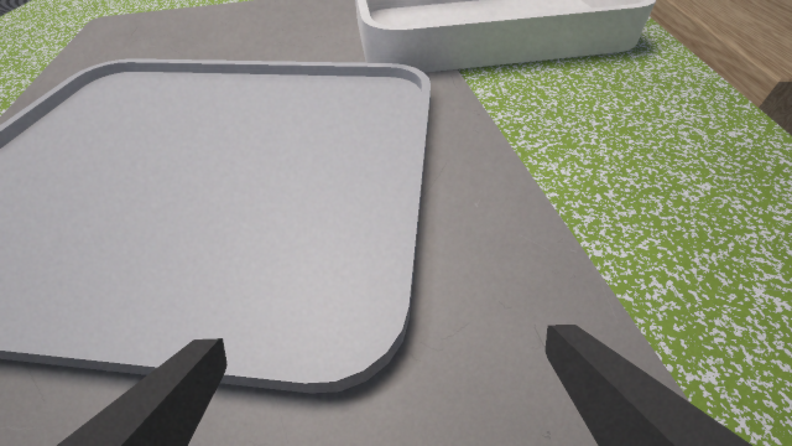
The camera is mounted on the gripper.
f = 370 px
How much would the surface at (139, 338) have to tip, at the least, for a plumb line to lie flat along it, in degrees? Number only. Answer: 90
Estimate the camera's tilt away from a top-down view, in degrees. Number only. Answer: 42
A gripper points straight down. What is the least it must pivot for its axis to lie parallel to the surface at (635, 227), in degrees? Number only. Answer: 90
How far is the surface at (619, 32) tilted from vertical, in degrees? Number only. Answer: 0
